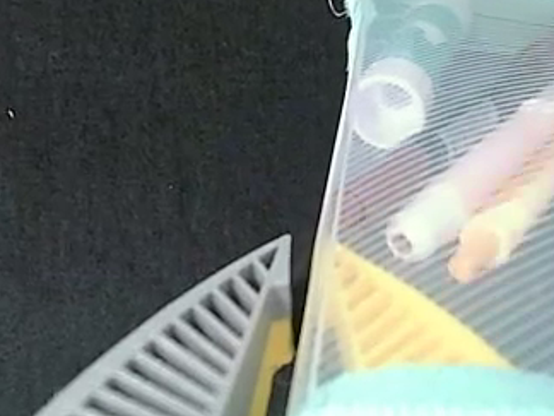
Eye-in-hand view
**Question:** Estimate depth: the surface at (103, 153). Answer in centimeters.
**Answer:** ~25 centimeters.

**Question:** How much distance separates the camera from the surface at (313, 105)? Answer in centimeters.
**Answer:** ~24 centimeters.

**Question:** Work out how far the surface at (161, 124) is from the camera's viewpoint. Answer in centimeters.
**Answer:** ~25 centimeters.

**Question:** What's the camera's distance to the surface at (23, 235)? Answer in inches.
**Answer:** ~10 inches.

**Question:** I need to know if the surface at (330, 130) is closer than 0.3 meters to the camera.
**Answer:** Yes.

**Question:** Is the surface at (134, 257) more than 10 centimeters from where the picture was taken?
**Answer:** Yes.

